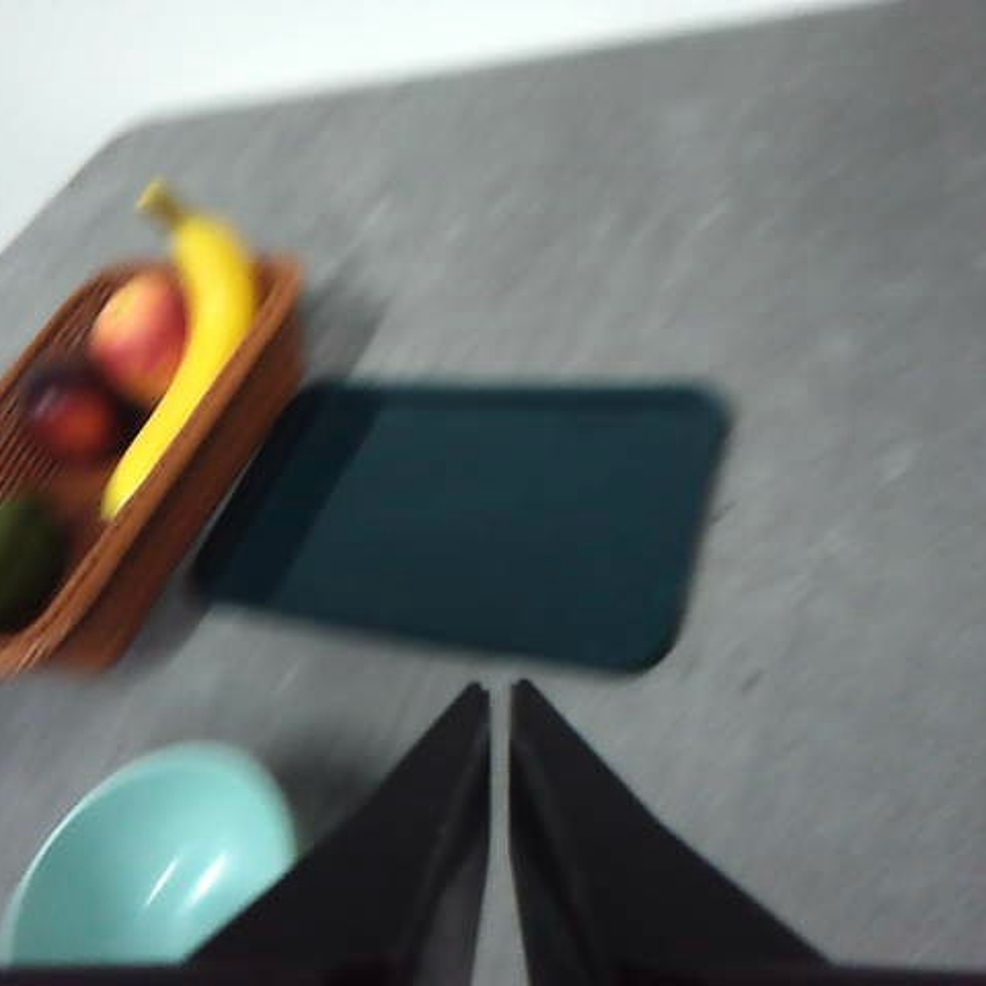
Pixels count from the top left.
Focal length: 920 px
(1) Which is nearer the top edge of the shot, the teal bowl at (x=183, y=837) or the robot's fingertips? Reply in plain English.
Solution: The robot's fingertips are nearer the top of the shot than the teal bowl at (x=183, y=837).
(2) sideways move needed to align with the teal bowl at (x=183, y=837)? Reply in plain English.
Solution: Close to 130 millimeters to the left.
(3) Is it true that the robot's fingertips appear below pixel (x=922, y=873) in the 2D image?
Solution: No.
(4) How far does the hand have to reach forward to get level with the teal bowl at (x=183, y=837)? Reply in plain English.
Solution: Still 205 millimeters.
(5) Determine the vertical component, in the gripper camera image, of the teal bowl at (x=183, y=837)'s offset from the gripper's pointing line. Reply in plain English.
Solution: 203 millimeters down relative to the gripper axis.
